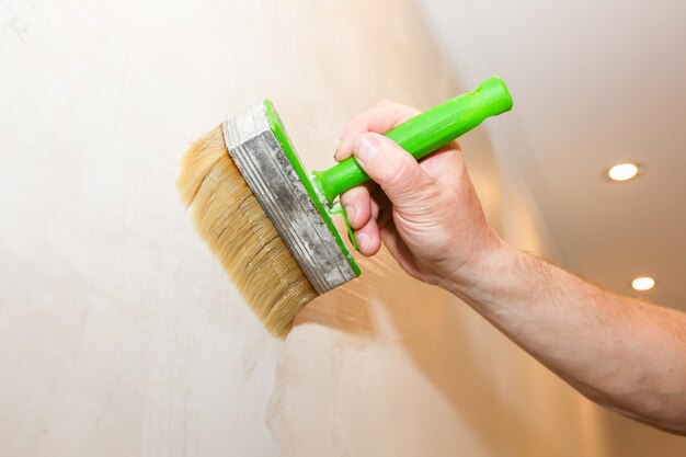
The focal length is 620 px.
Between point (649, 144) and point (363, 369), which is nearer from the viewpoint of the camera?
point (363, 369)

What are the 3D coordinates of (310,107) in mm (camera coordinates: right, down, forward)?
(-39, -146, 747)

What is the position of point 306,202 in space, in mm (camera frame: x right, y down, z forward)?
(-31, -22, 524)

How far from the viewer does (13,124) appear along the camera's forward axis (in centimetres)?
37

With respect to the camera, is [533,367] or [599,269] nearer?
[533,367]

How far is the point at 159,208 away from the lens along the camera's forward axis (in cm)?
47

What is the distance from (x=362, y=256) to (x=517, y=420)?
92 centimetres

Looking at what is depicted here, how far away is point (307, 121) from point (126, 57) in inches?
11.7

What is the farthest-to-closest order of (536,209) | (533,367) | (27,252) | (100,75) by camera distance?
1. (536,209)
2. (533,367)
3. (100,75)
4. (27,252)

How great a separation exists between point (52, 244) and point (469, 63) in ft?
4.25

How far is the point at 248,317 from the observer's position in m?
0.56

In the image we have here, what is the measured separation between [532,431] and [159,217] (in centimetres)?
142

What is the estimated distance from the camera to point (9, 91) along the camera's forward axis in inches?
14.4

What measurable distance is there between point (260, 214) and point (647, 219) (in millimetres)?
2110

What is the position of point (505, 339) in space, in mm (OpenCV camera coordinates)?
(396, 269, 1502)

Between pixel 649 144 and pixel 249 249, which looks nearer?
pixel 249 249

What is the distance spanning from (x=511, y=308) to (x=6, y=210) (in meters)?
0.51

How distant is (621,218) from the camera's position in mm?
2275

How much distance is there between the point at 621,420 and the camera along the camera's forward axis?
11.8 ft

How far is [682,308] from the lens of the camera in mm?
3172

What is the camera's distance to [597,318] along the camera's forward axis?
712 millimetres

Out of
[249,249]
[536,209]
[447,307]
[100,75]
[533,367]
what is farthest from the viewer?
[536,209]

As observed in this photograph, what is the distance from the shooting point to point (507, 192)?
1.77m
